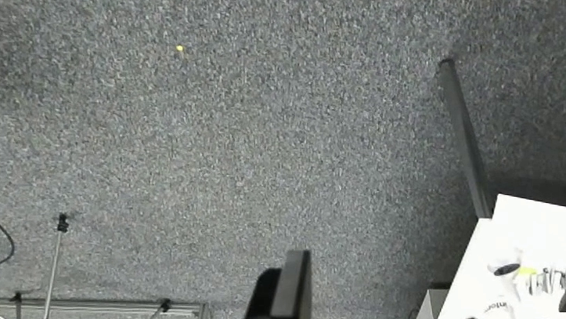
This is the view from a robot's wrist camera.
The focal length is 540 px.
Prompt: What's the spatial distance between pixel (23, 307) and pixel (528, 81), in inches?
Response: 98.9 in

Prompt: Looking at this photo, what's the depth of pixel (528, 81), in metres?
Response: 1.734 m

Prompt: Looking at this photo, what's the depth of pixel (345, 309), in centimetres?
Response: 275.2 cm

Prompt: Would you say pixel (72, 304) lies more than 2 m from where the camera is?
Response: yes

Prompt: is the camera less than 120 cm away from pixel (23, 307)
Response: no

